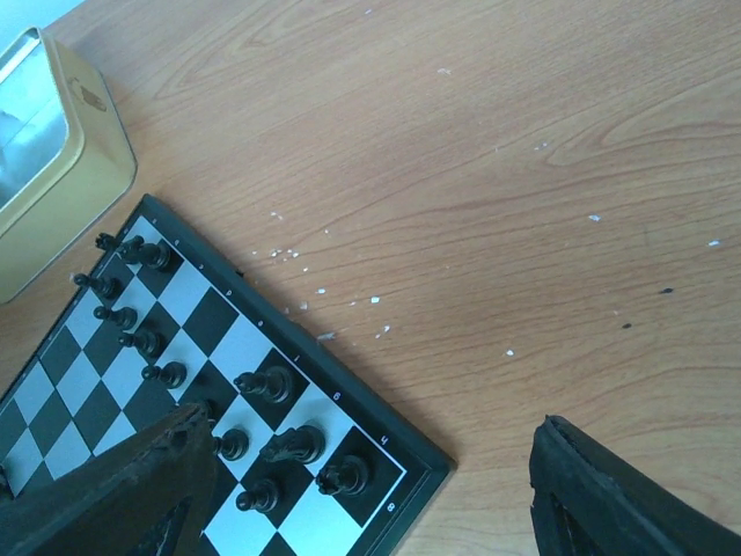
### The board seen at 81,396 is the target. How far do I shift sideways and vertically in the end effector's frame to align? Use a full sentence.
Move the gripper 0.193 m to the left and 0.133 m down.

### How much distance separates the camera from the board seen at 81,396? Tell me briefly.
Maybe 0.294 m.

